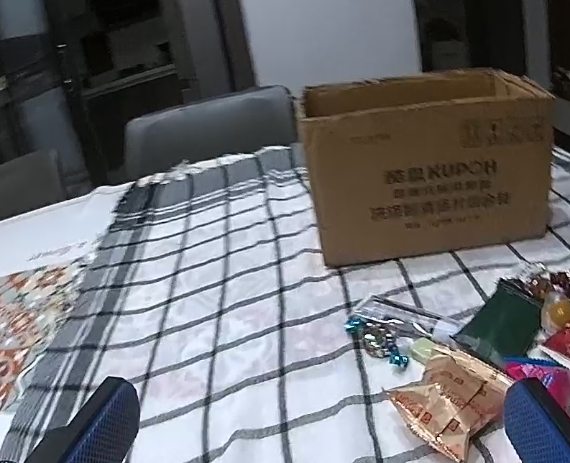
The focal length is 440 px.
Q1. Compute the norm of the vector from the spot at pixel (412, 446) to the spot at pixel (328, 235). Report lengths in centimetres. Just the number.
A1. 21.5

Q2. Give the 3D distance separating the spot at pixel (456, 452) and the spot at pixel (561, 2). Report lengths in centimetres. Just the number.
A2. 274.7

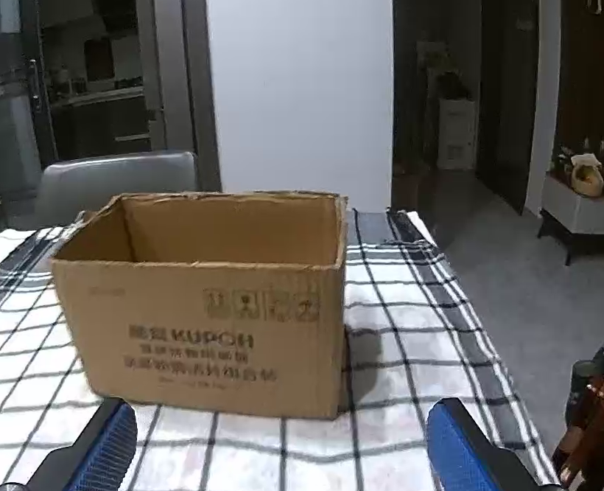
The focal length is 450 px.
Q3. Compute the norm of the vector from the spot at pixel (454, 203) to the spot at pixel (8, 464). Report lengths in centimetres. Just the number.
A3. 291.2

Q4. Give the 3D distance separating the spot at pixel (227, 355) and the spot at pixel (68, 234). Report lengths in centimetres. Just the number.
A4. 58.5

